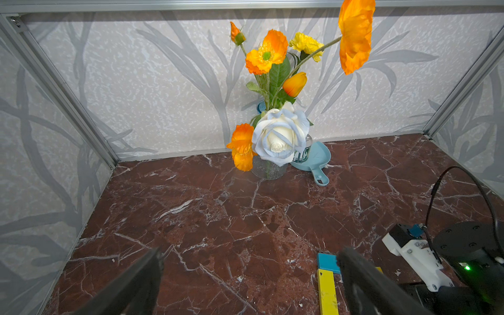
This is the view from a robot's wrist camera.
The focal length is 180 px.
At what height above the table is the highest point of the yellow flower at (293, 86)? about 301 millimeters
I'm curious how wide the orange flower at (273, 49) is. about 32 millimeters
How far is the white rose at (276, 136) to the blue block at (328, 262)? about 299 millimeters
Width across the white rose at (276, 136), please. about 82 millimeters
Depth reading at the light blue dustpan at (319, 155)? about 589 millimeters
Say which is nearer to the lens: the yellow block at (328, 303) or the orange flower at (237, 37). the orange flower
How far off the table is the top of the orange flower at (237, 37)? about 370 millimeters
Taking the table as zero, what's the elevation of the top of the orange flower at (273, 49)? about 365 millimeters
